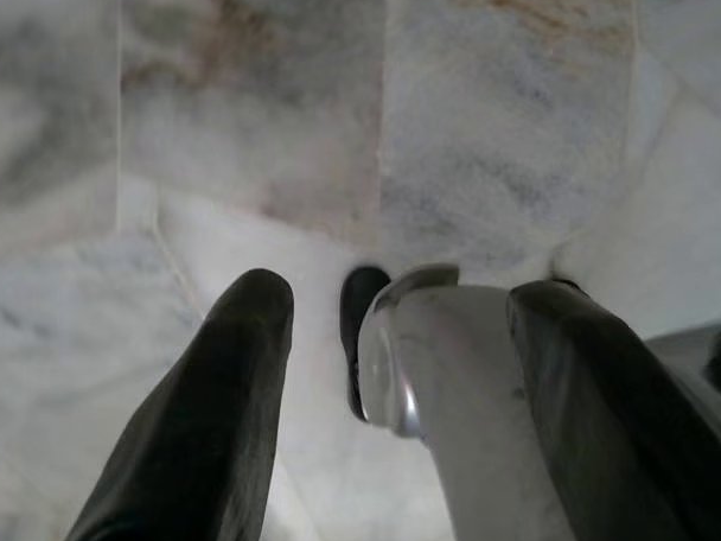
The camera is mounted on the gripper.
1. Say the depth of pixel (561, 176). Answer in mm.
606 millimetres
2. Pixel (243, 180) — depth? Answer in mm.
587 millimetres
3. what depth is pixel (383, 526) at
Answer in mm.
655 millimetres
4. How far into the scene is pixel (396, 342), counting from the camera? Answer in mm.
218 millimetres
5. Q: distance between pixel (419, 14) and pixel (561, 176)? Answer in mm.
264 millimetres
6. Give the depth of pixel (326, 14) relative to the camera. Answer in mm.
570 millimetres
7. Please tell me the depth of pixel (183, 61) as seen from the camera. Answer in mm.
572 millimetres
